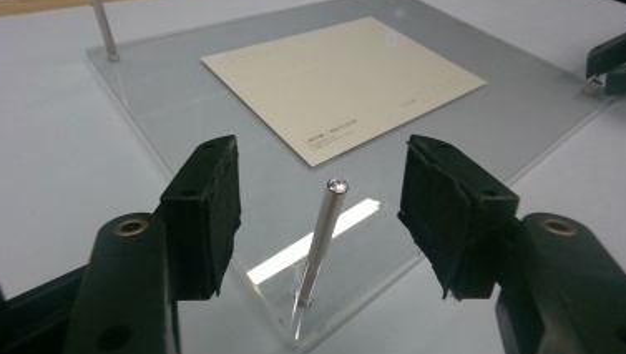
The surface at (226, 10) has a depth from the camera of 0.335 m.
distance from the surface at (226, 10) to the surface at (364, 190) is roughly 0.241 m
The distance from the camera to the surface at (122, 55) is 0.256 m.
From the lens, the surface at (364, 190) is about 0.194 m away.
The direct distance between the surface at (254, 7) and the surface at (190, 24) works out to 0.072 m.
